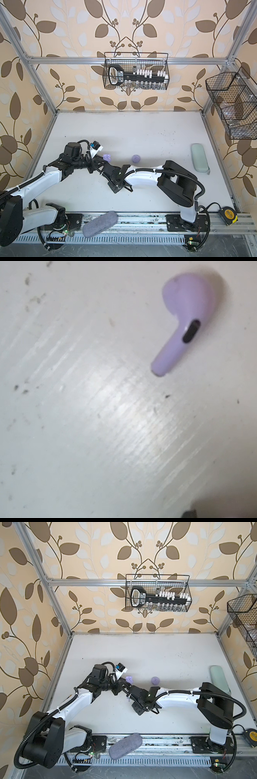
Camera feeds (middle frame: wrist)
lens-to-point <127, 484> distance ... 4.1 inches
line length point <151, 487> to point <127, 484> ... 0.3 inches
point <128, 514> distance to camera ... 4.1 inches
depth to point <174, 415> ... 3.6 inches
